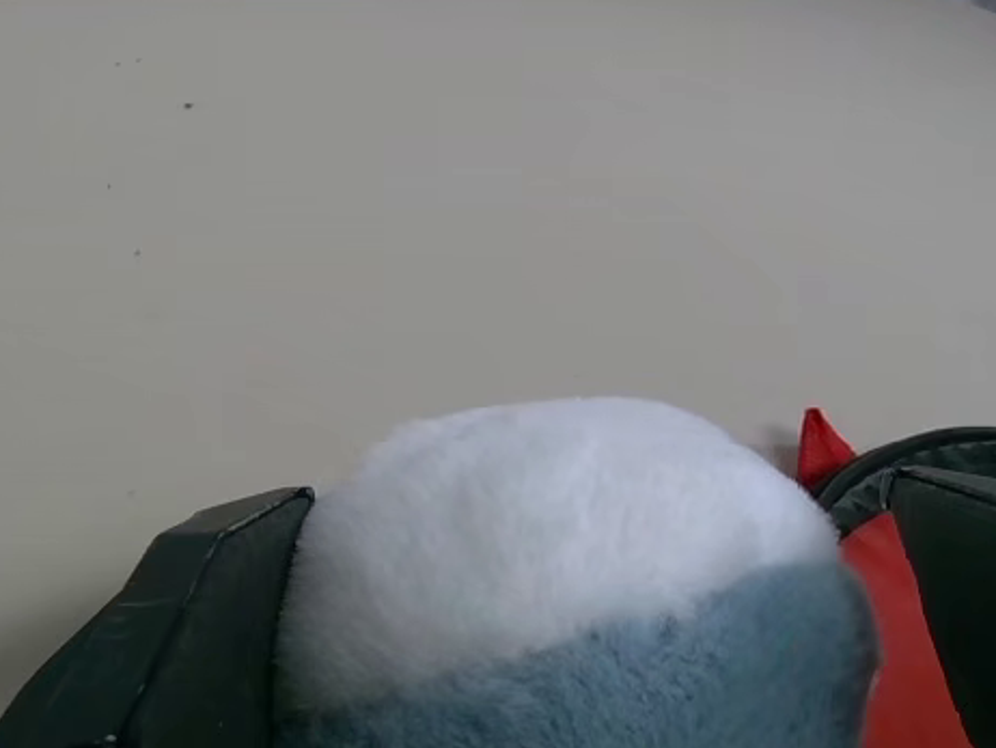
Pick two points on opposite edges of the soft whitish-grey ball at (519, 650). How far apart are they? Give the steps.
Physical span ≈ 6.1 cm
Edge pixels: (278, 641), (877, 665)
Apparent span = sqrt((877 - 278)^2 + (665 - 641)^2) = 599 px
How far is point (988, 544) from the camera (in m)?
0.083
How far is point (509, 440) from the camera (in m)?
0.089
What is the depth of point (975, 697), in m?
0.086
